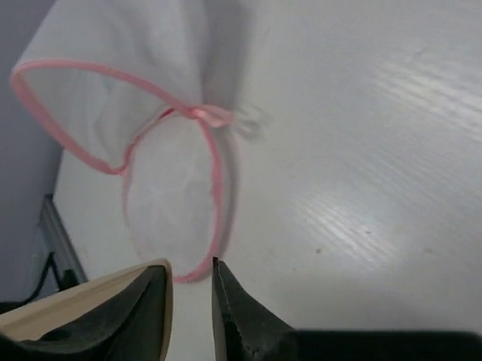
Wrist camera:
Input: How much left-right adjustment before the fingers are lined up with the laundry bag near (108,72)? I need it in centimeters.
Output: 6.3 centimeters to the left
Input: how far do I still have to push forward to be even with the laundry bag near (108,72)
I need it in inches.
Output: approximately 6.6 inches
